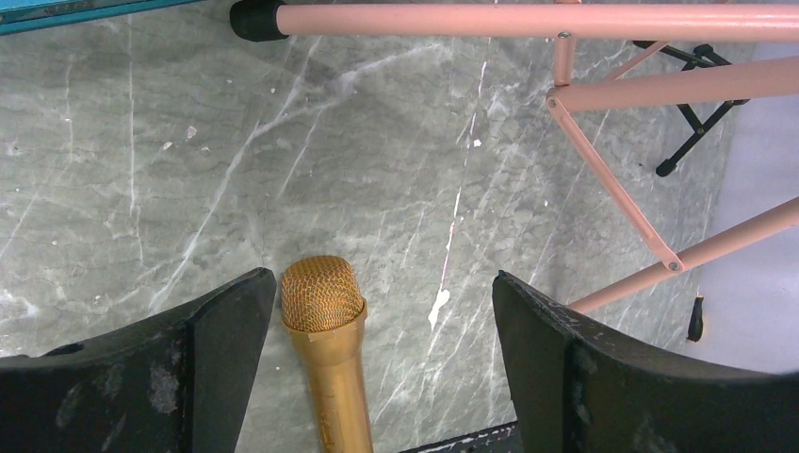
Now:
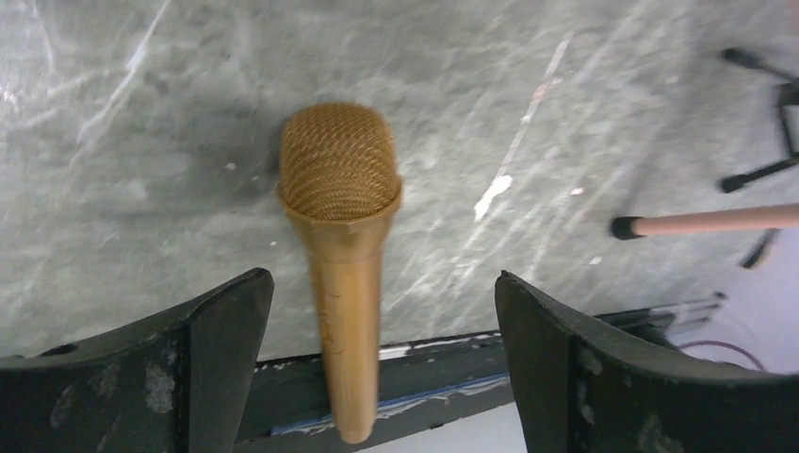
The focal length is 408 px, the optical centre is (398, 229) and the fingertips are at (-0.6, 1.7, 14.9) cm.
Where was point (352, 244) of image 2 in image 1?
[338, 347]
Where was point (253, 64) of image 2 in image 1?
[259, 242]
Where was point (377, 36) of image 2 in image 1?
[334, 212]
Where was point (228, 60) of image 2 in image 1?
[243, 242]
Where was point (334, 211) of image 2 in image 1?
[322, 324]
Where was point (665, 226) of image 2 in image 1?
[592, 302]
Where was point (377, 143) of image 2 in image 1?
[344, 275]
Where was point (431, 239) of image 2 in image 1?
[399, 349]
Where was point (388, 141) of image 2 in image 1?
[351, 273]
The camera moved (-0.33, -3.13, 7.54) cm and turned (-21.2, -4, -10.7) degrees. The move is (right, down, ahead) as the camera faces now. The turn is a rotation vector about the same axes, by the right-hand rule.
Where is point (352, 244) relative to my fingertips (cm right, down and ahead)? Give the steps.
Same point in image 1: (338, 347)
Lens distortion: small
Corrected for the turn = (338, 347) rotated by (21.2, 4, 10.7) degrees = (362, 183)
Disparity in y = 183 - 244 = -61 px
Pixels from centre = 183 - 229 = -46 px
Depth = (focal length * move down - pixels from centre * move ahead) / disparity = (408 * (-3.13) - (-46) * 7.54) / (-61) = (-1277.04 - (-346.84)) / (-61) = -930.2 / (-61) = 15.2 cm
Right of the camera = (x - centre x) * depth / focal length = (352 - 398) * 15.2 / 408 = -1.7 cm
Down from the camera = (y - centre y) * depth / focal length = (244 - 229) * 15.2 / 408 = 0.6 cm
Offset = (right, down, depth) - fingertips = (-1.7, 0.6, 15.2) - (-0.6, 1.7, 14.9) = (-1.1, -1.1, 0.3) cm
Would the fingertips close on that exact spot? maybe
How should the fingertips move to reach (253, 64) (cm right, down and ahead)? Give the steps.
Same point in image 1: (259, 242)
Lens distortion: small
Corrected for the turn = (259, 242) rotated by (21.2, 4, 10.7) degrees = (296, 62)
Disparity in x = 296 - 253 = 43 px
Pixels from centre = 296 - 398 = -102 px
Depth = (focal length * move right - pixels from centre * move ahead) / disparity = (408 * (-0.33) - (-102) * 7.54) / 43 = (-134.64 - (-769.08)) / 43 = 634.44 / 43 = 14.8 cm
Right of the camera = (x - centre x) * depth / focal length = (253 - 398) * 14.8 / 408 = -5.3 cm
Down from the camera = (y - centre y) * depth / focal length = (64 - 229) * 14.8 / 408 = -6.0 cm
Offset = (right, down, depth) - fingertips = (-5.3, -6.0, 14.8) - (-0.6, 1.7, 14.9) = (-4.7, -7.7, -0.1) cm
Would the fingertips close on that exact spot? no
